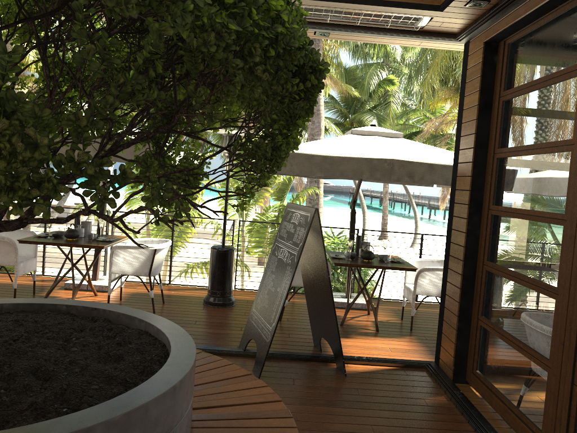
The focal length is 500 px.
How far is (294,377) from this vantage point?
13.4ft

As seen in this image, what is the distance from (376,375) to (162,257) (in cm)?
275

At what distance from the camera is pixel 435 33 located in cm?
434

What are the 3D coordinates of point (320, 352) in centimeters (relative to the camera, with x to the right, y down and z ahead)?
(30, 138, 474)

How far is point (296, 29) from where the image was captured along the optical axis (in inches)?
52.8

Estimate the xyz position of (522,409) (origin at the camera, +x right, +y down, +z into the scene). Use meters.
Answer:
(1.56, 1.35, 3.33)

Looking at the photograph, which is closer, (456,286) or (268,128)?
(268,128)

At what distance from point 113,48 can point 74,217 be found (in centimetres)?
124

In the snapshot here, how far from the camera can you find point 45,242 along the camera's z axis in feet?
17.4

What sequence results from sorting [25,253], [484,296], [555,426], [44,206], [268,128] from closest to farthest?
1. [44,206]
2. [268,128]
3. [555,426]
4. [484,296]
5. [25,253]

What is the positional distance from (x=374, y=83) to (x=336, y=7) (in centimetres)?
2907

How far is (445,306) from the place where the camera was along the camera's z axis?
4.46m

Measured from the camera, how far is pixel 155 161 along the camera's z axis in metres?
1.17

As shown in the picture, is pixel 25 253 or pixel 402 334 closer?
pixel 402 334

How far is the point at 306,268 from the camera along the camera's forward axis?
461cm

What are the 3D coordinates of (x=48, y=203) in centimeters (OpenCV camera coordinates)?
(-50, -1, 104)

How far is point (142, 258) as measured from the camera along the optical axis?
5525mm

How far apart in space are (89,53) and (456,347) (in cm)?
401

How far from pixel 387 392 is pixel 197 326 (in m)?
2.17

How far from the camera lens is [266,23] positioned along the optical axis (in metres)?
1.20

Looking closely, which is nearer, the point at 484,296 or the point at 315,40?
the point at 484,296

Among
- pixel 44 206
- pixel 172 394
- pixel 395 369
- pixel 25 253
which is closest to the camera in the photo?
pixel 44 206

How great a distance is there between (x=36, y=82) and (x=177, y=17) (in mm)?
2371
